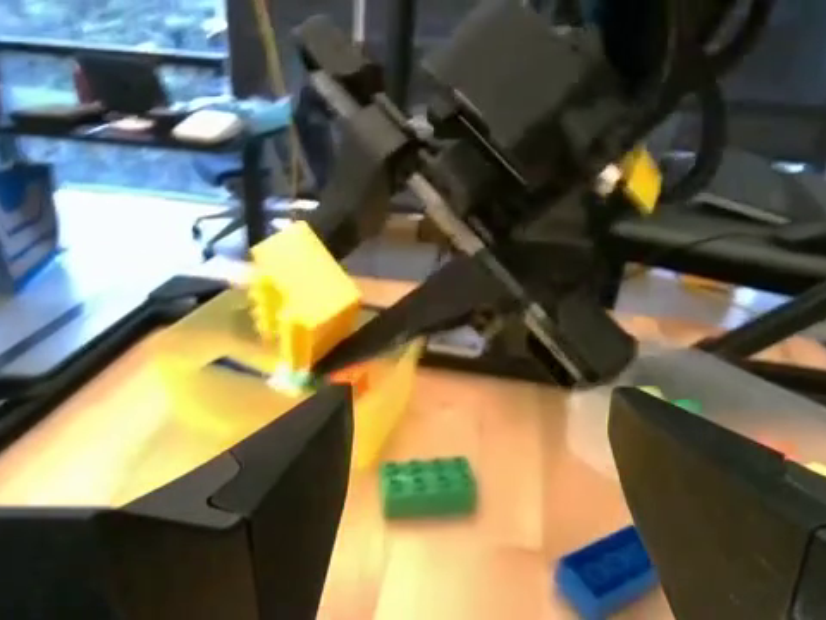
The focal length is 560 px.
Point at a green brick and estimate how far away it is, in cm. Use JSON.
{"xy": [431, 489], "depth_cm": 36.6}
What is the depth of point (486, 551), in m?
0.35
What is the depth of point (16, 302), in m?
2.35
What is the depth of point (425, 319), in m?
0.21
